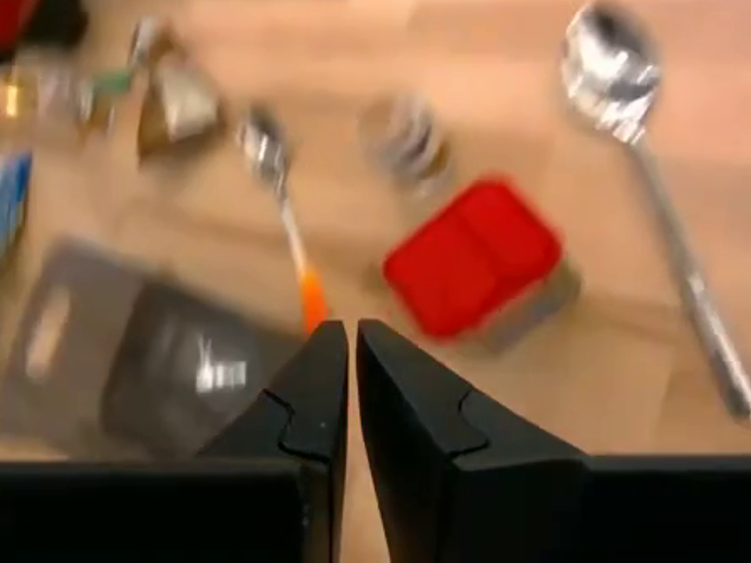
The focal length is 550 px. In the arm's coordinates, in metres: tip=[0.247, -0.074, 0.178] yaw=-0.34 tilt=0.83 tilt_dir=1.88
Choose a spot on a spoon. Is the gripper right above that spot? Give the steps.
Spoon: pixel (610, 73)
Spot straight below the gripper: (550, 382)
Error right in the picture ≈ 0.047 m
Error up in the picture ≈ 0.147 m
Picture right, in the arm's axes = (cos(yaw), sin(yaw)) = (cos(-0.34), sin(-0.34)) = (0.943, -0.333)
Picture up, in the arm's axes = (-sin(yaw), cos(yaw)) = (0.333, 0.943)
Move = error right × picture right + error up × picture up = 0.047 × (0.943, -0.333) + 0.147 × (0.333, 0.943) = (0.093, 0.123) m
New position = tip + move = (0.247, -0.074) + (0.093, 0.123) = (0.340, 0.049) m
Distance to move = √(0.093² + 0.123²) = 0.154 m
Lined up (within 0.02 m)? 0.154 ≥ 0.02, so no
